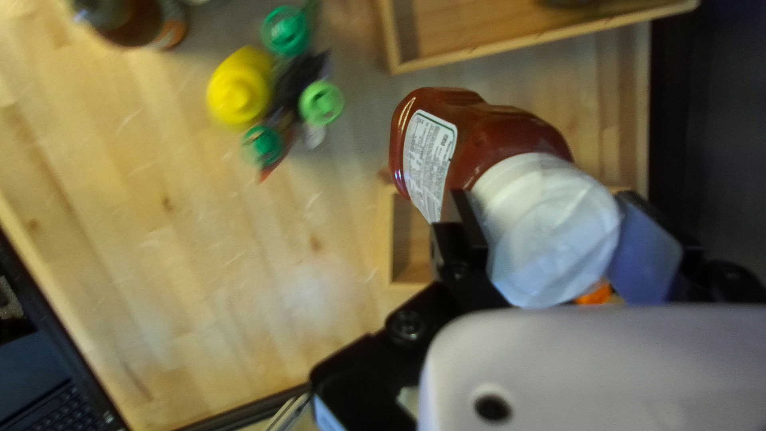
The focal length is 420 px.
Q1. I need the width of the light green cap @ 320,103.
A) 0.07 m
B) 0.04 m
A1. B

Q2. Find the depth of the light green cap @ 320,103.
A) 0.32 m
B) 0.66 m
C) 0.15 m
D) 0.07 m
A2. A

